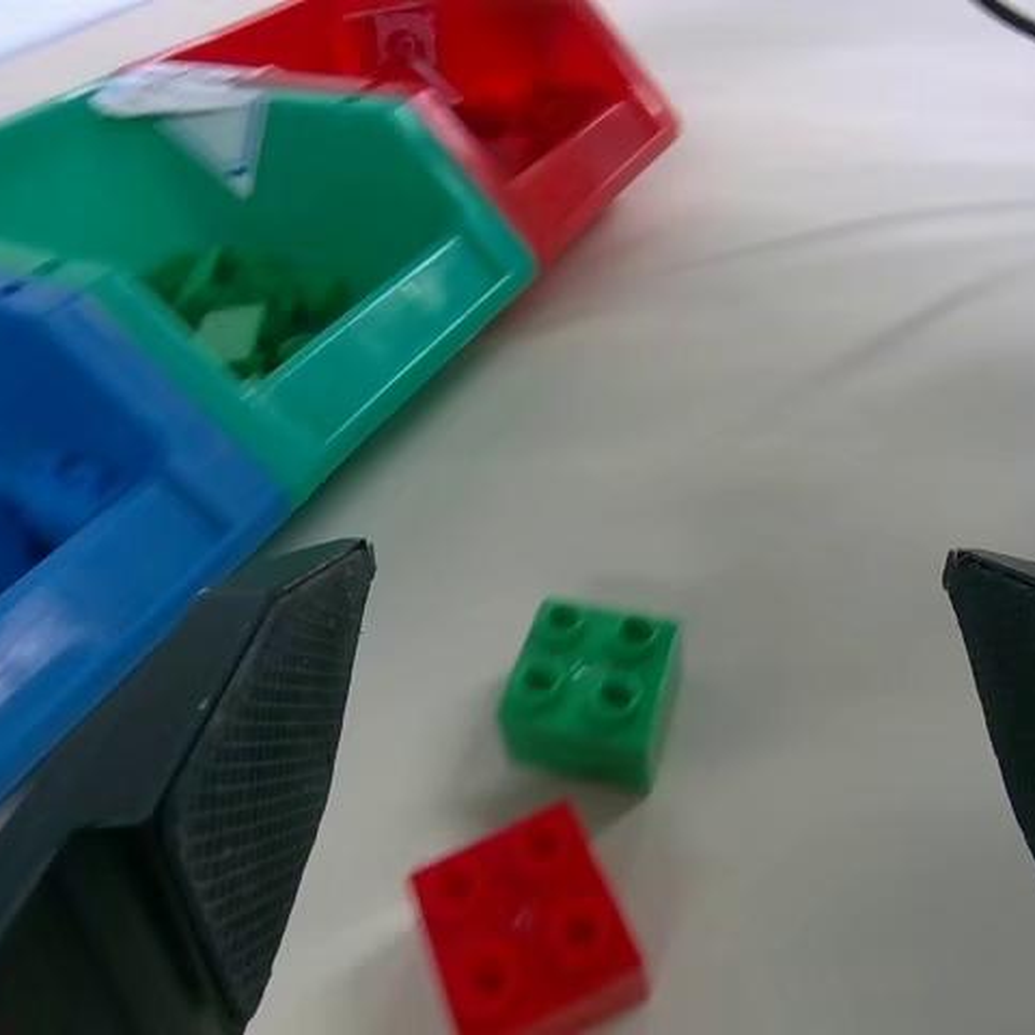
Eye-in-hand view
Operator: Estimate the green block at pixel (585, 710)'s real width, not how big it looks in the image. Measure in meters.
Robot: ~0.033 m
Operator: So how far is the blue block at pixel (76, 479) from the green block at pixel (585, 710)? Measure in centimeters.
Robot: ~14.5 cm
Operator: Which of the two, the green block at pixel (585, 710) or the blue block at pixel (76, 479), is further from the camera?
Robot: the blue block
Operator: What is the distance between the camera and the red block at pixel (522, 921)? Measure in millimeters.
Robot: ~141 mm
